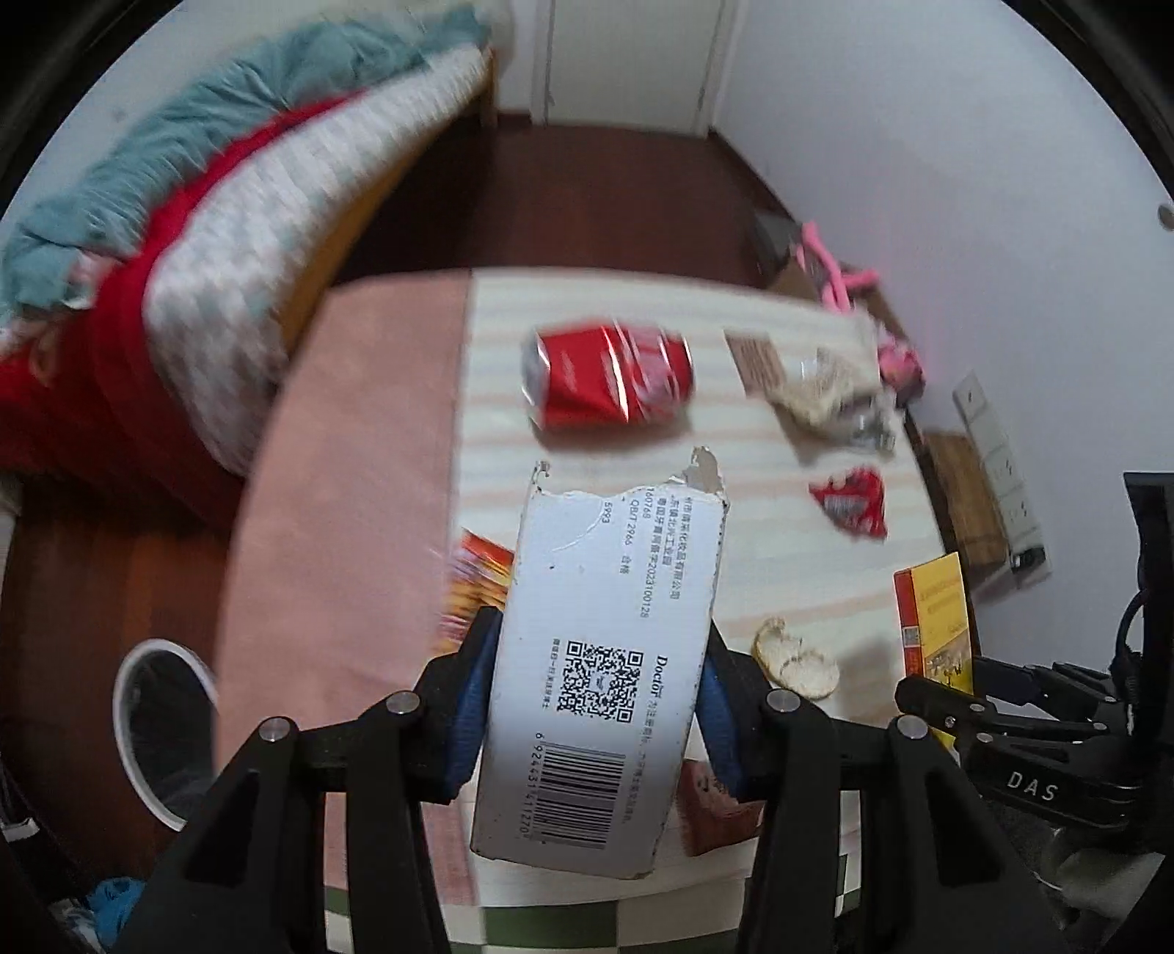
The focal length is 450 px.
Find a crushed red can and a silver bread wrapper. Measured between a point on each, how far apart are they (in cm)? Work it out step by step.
Crushed red can: at (610, 379), depth ~ 27.8 cm
Silver bread wrapper: at (830, 390), depth ~ 28.8 cm
Offset across the image ~ 16.2 cm
Depth offset = 28.8 - 27.8 = 1.0 cm
Total distance = sqrt(offset across the image**2 + depth offset**2) = sqrt(16.2**2 + 1.0**2) = 16.2 cm
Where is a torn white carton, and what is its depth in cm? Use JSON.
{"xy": [617, 588], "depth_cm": 9.5}
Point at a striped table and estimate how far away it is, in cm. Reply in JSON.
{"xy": [771, 558], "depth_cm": 28.3}
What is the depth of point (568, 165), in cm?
138.6
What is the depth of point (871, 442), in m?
0.33
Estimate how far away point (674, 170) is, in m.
1.47
